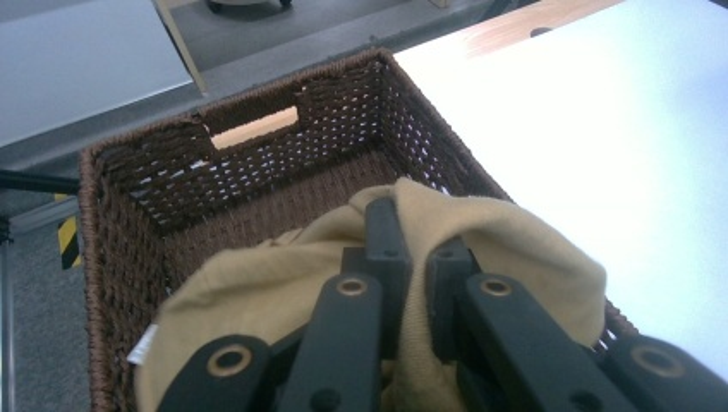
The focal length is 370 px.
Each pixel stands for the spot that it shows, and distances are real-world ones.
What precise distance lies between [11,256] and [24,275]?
0.096m

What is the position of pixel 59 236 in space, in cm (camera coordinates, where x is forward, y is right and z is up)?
(111.8, -92.4, -9.1)

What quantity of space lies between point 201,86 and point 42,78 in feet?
1.516

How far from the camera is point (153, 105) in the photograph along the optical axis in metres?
1.349

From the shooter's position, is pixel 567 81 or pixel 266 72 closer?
pixel 567 81

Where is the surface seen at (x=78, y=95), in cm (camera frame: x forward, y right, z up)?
(120.4, -93.4, 36.2)

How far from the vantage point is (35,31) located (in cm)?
103.4

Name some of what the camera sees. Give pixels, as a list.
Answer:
- tan cloth (284, 284)

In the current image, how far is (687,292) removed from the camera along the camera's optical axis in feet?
1.059

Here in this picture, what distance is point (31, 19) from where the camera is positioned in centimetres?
101.3

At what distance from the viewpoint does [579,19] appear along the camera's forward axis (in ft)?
1.872

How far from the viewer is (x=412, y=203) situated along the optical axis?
4.17 inches

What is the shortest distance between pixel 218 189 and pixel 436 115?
221mm

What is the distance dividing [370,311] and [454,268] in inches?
0.94

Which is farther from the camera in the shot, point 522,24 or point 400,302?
point 522,24

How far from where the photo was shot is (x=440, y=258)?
8.2cm

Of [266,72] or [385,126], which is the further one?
[266,72]

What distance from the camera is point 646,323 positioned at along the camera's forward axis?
1.014 ft
